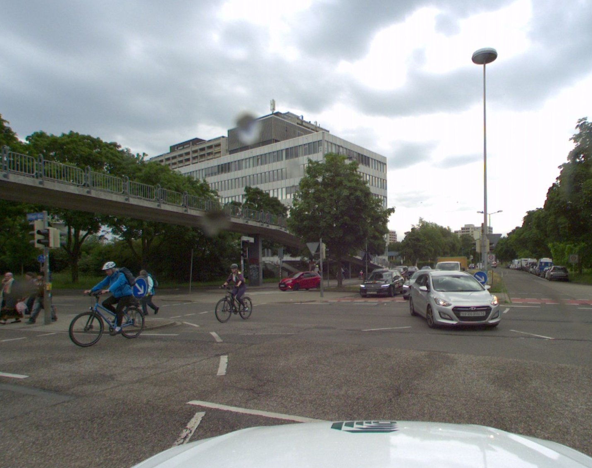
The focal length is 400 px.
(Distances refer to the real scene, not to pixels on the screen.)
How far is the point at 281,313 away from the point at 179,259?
3168cm

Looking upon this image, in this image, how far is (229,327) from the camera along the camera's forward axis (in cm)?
1115

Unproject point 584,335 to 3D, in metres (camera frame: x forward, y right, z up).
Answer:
(7.99, 6.51, -2.22)

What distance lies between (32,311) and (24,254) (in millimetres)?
43527

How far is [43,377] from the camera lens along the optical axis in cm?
638

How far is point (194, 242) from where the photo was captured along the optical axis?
38.4 m

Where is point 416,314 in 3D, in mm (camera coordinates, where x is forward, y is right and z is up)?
(12477, 3984, -2602)

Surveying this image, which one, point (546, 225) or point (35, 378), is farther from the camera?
point (546, 225)

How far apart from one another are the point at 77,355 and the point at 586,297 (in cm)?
2014

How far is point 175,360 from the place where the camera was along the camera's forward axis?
7.13 metres

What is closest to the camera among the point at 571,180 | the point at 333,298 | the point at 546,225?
the point at 333,298

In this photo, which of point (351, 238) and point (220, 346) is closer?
point (220, 346)

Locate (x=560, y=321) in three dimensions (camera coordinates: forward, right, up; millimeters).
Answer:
(10088, 7437, -2398)

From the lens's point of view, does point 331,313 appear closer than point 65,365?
No

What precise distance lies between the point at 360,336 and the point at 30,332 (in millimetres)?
8624

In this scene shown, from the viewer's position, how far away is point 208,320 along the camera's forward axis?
42.7ft

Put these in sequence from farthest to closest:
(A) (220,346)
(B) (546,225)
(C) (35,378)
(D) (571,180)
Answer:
(B) (546,225) → (D) (571,180) → (A) (220,346) → (C) (35,378)

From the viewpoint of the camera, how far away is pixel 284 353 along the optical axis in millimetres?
7214

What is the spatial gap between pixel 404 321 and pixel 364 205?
14.5 meters

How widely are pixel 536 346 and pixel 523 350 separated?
1.75 ft

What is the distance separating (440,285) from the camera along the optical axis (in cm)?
1149

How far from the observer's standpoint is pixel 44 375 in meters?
6.49

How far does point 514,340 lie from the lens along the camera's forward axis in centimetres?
763
